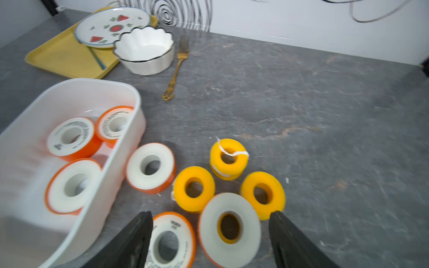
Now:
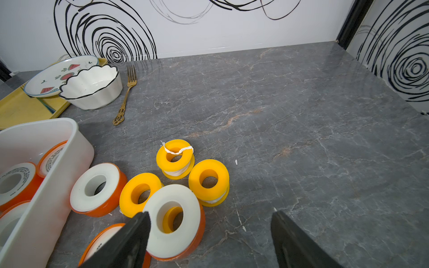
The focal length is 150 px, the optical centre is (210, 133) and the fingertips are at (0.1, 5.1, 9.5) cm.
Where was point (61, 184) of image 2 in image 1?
[122, 155]
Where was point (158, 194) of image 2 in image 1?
[218, 199]
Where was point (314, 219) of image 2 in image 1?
[361, 266]
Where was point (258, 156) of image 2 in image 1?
[311, 181]
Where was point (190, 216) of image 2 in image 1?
[250, 233]
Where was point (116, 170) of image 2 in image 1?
[170, 155]
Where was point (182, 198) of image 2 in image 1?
[242, 211]
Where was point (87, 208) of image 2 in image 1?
[142, 186]
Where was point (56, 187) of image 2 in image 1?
[119, 158]
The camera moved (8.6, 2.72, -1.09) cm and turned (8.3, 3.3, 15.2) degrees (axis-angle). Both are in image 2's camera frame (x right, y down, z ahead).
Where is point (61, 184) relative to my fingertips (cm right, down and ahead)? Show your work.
Match in image 1: (122, 155)
Lens distortion: small
With the camera's turn undone = (122, 155) rotated by (-8.3, -3.3, -15.2) degrees = (118, 205)
Parallax in x = 118 - 61 = 57 px
Pixels from centre = 118 - 210 = -92 px
Depth = (focal length * move right - pixels from centre * move ahead) / parallax = (150 * 8.6 - (-92) * (-1.09)) / 57 = (1290 - 100.28) / 57 = 1189.72 / 57 = 20.9 cm
Right of the camera: about -20.7 cm
Down from the camera: about 6.7 cm
Offset = (right, down, depth) - fingertips = (-20.7, 6.7, 20.9) - (0.1, 5.1, 9.5) = (-20.8, 1.6, 11.4) cm
If I closed now, would that point be between the fingertips? no
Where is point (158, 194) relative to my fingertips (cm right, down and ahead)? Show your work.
Match in image 1: (218, 199)
Lens distortion: small
With the camera's turn undone = (218, 199) rotated by (-8.3, -3.3, -15.2) degrees = (231, 223)
Parallax in x = 231 - 158 = 73 px
Pixels from centre = 231 - 210 = 21 px
Depth = (focal length * move right - pixels from centre * move ahead) / parallax = (150 * 8.6 - 21 * (-1.09)) / 73 = (1290 - (-22.89)) / 73 = 1312.89 / 73 = 18.0 cm
Right of the camera: about -6.1 cm
Down from the camera: about 6.8 cm
Offset = (right, down, depth) - fingertips = (-6.1, 6.8, 18.0) - (0.1, 5.1, 9.5) = (-6.2, 1.7, 8.5) cm
If I closed now, would that point be between the fingertips? no
